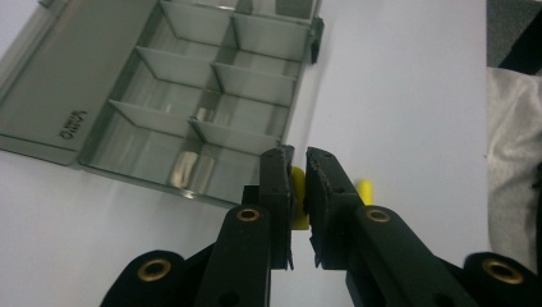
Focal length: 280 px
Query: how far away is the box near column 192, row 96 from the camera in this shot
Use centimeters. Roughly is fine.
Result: 25
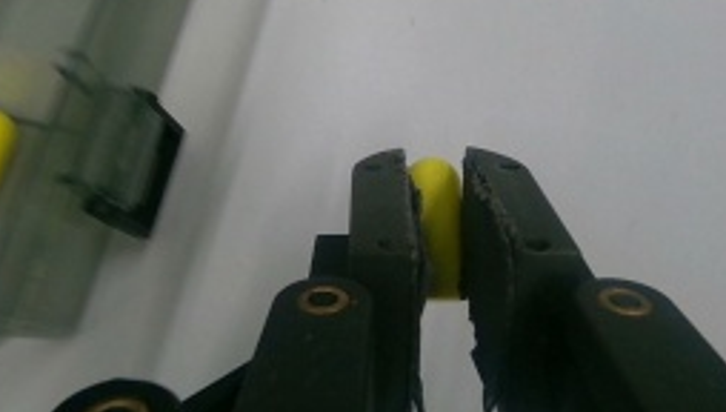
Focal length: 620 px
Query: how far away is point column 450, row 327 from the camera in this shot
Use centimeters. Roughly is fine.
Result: 14
